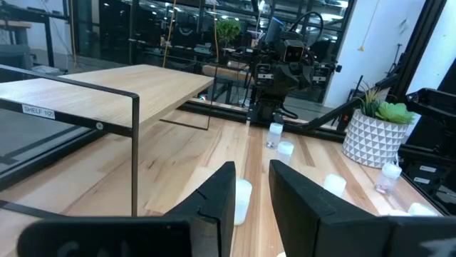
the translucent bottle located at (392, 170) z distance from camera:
47.2cm.
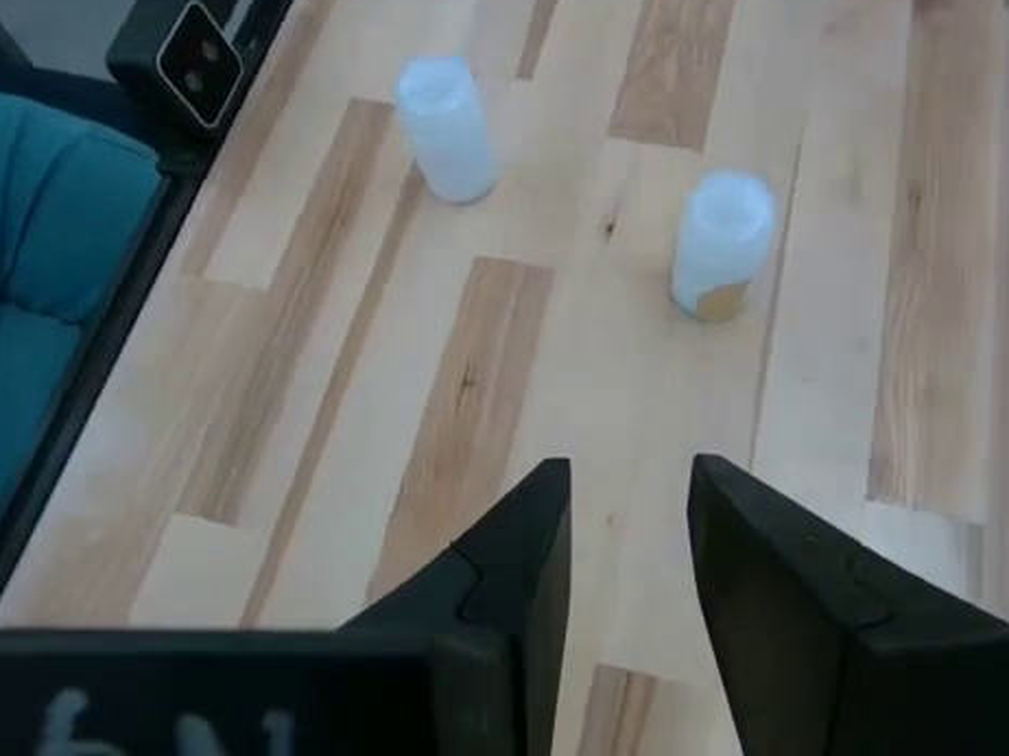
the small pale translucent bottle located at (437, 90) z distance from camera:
27.8cm.
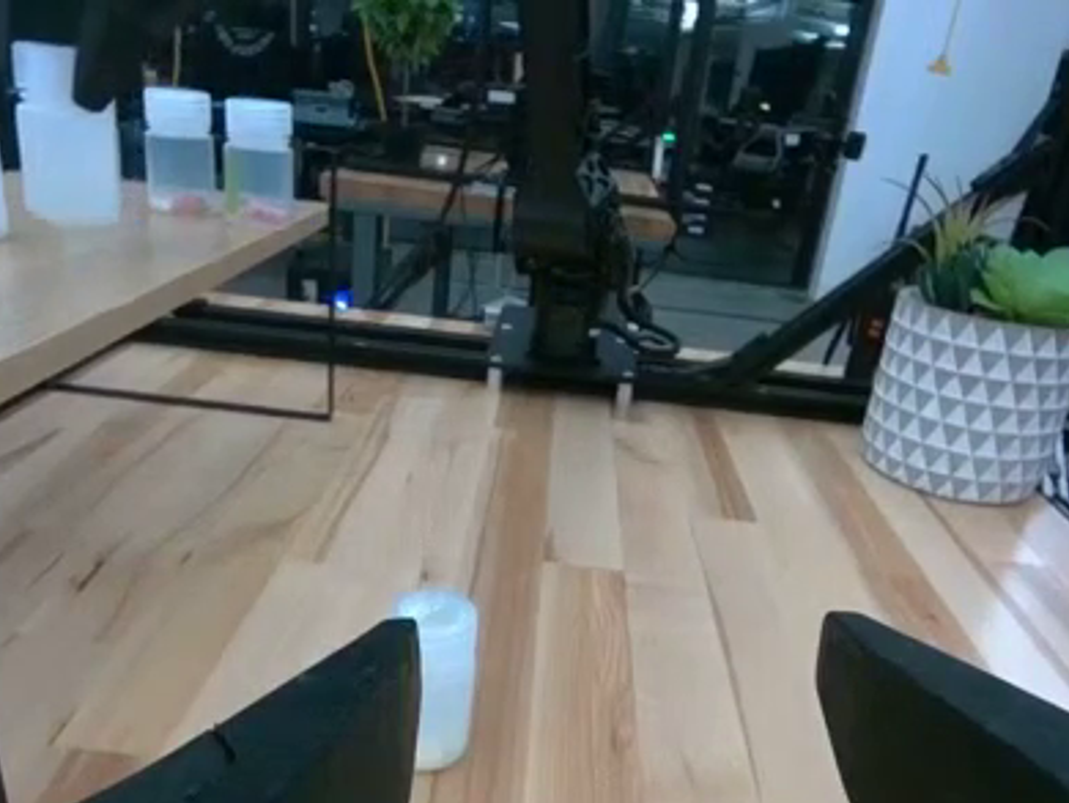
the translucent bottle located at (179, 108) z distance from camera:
42.5cm.
